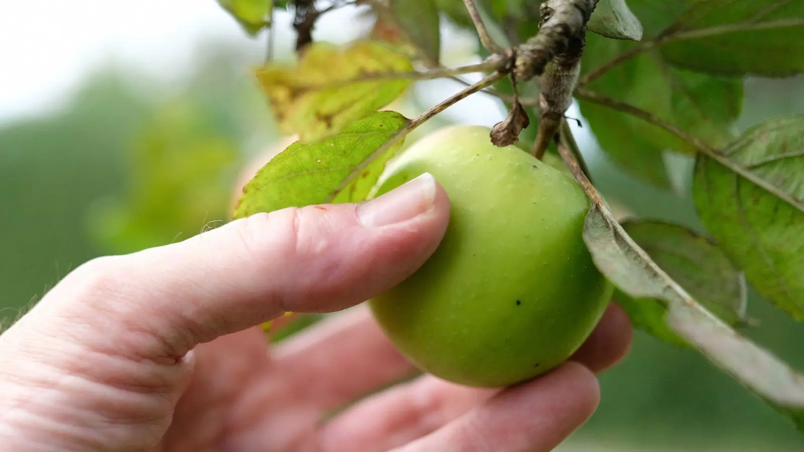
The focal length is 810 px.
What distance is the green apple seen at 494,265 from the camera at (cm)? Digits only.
16.2
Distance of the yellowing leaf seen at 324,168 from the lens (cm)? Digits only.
17.2
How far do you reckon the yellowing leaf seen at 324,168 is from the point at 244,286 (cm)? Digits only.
3.0
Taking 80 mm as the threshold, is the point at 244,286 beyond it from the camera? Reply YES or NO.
YES
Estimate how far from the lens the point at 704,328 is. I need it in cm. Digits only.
13.4
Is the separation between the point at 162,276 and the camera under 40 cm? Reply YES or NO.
YES
